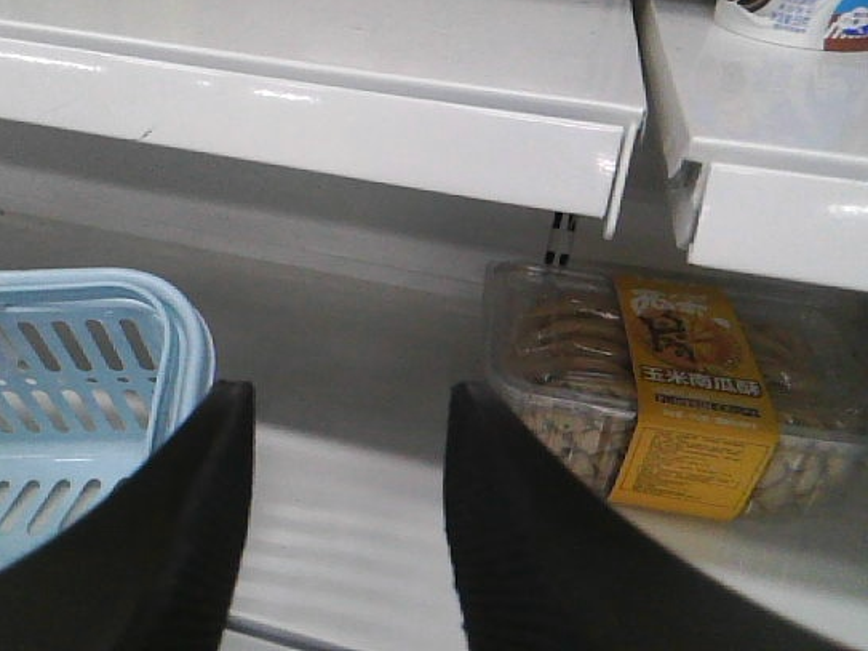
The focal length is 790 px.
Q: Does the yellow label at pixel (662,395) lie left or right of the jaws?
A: right
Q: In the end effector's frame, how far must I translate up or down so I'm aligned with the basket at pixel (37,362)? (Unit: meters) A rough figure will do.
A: 0.14 down
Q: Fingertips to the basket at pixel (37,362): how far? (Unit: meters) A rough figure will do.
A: 0.35
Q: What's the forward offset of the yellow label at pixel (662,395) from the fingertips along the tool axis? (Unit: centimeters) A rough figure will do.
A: 28
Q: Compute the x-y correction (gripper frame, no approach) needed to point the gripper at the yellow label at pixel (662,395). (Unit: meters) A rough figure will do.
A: 0.17 right; 0.17 down
